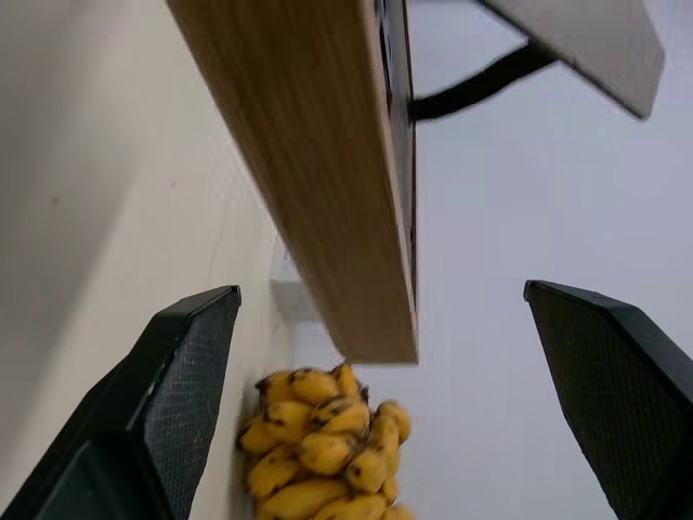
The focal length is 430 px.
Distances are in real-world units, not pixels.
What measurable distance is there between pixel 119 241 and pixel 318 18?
0.485 ft

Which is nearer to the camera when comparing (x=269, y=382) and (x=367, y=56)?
(x=367, y=56)

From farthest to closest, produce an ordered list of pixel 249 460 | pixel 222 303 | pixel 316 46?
pixel 249 460
pixel 222 303
pixel 316 46

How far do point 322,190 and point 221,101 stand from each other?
0.03 meters

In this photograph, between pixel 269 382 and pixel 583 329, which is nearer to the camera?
pixel 583 329

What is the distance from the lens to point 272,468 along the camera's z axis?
1.237 feet

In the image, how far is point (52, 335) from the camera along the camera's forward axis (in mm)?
141

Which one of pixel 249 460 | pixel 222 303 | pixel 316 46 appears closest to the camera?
pixel 316 46

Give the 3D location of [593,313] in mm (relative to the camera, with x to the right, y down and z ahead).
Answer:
(45, 10, 76)

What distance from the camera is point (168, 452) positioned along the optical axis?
0.06 m

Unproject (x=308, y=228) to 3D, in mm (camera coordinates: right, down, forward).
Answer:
(-7, -7, 97)

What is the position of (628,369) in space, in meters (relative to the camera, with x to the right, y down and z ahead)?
(0.045, 0.017, 0.066)

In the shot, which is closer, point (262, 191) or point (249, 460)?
point (262, 191)

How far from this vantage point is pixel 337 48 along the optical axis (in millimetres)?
65

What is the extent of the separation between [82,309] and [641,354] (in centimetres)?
16.8

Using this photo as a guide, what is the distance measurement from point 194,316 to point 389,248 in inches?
1.83

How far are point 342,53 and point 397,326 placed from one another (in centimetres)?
8.1

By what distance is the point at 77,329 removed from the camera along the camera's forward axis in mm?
152

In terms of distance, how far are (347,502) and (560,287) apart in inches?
13.26

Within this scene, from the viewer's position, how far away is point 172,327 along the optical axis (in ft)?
0.24

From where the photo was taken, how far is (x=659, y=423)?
0.198ft

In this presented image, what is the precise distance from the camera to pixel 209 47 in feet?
0.22

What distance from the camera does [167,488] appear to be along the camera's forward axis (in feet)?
0.21
